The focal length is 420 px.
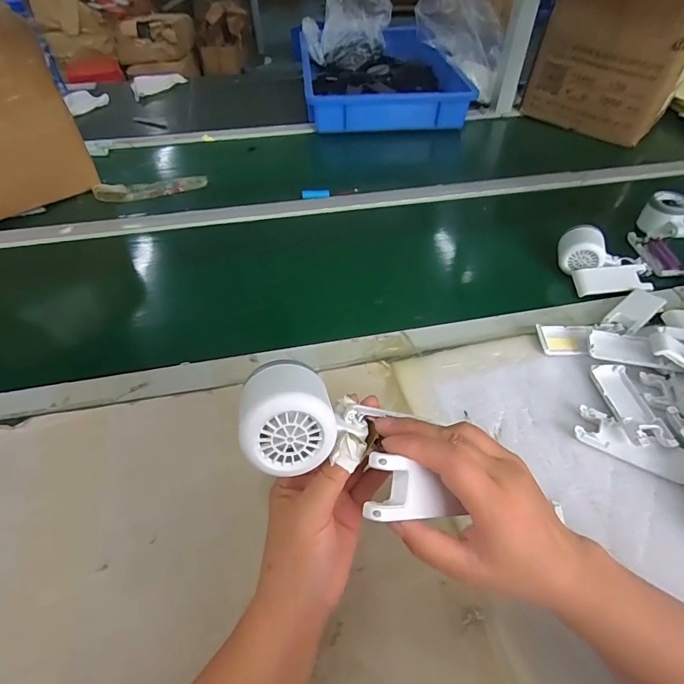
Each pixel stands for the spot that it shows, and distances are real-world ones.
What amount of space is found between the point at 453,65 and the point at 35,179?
0.916 meters

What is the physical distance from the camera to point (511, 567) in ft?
0.790

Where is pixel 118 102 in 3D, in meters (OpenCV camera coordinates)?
(-0.569, -0.609, 1.076)

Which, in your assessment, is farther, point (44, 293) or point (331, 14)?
point (331, 14)

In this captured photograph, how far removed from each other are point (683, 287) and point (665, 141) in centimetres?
65.8

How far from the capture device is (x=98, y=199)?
0.753m

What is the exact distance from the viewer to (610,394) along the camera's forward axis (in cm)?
45.8

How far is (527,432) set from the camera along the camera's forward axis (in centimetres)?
44.1

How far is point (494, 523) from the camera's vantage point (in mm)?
238

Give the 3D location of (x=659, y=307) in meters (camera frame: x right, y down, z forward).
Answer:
(0.406, -0.045, 0.542)

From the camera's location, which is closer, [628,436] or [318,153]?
[628,436]

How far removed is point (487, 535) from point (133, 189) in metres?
0.813

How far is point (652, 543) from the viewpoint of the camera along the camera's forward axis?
36.8 cm

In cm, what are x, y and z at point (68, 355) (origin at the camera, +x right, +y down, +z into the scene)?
(-56.8, 2.9, 88.1)

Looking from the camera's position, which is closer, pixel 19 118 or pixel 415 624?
pixel 415 624

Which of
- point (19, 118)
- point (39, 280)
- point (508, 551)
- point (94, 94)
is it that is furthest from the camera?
point (94, 94)

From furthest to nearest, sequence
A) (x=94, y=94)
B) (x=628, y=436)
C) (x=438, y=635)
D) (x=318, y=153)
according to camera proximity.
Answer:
(x=94, y=94), (x=318, y=153), (x=628, y=436), (x=438, y=635)

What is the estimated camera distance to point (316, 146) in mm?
953

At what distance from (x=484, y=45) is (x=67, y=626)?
1.294m

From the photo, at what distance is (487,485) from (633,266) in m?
0.513

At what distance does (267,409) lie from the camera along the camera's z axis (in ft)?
0.793

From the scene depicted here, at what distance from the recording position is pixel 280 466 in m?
0.254

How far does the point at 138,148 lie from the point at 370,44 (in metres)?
0.716
